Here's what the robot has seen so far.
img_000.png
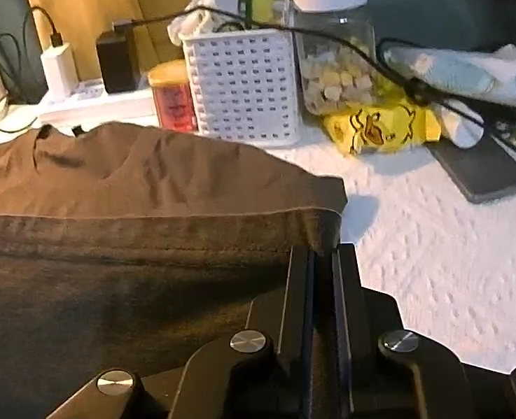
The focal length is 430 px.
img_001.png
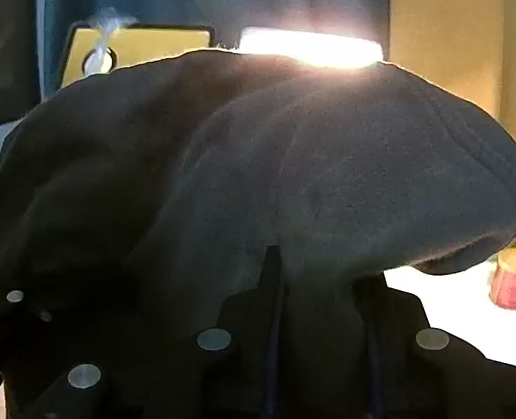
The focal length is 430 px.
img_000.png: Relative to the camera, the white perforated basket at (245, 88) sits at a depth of 35.0cm.
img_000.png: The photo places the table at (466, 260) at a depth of 25.7cm.
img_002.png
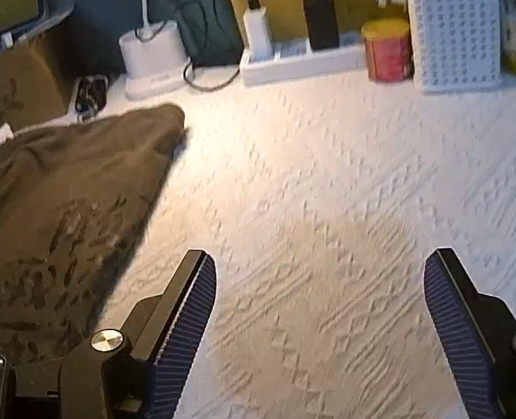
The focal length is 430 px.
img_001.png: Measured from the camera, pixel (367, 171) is 10.9cm away.
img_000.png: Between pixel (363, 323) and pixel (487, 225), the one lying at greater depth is pixel (487, 225).
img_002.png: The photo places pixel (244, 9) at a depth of 51.7cm.
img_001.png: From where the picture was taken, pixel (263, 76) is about 14.7cm away.
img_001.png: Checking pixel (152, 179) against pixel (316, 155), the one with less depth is pixel (316, 155).
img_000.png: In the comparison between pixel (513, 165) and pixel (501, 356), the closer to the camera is pixel (501, 356).
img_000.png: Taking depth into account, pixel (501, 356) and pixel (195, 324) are 16.5cm apart.
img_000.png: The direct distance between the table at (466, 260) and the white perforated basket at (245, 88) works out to 22.0cm.
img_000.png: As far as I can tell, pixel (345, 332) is 8.2cm from the camera.
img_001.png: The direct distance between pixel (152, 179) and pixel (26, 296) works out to 6.4cm.
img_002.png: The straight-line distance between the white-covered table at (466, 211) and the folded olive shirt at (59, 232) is 33.7cm.
